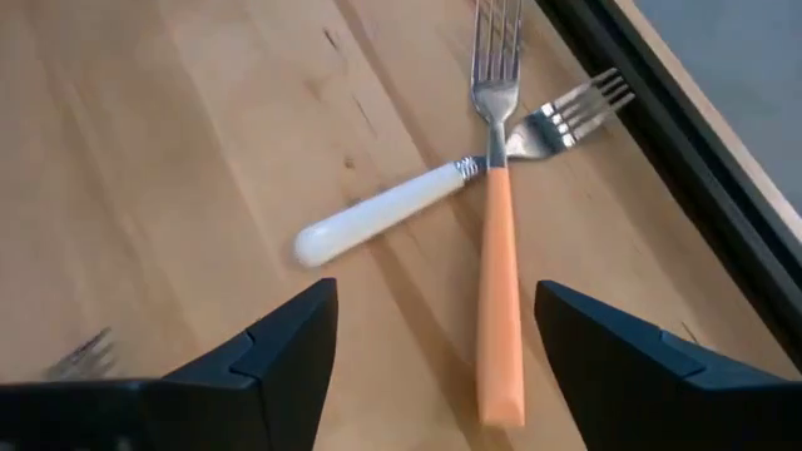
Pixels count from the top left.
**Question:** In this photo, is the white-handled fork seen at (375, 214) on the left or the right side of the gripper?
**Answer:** left

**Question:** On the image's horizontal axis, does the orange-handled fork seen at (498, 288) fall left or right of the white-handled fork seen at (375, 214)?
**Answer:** right

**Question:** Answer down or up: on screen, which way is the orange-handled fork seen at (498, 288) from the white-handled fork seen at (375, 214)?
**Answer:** down

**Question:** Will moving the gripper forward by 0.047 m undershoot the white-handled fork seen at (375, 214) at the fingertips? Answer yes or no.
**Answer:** Yes.

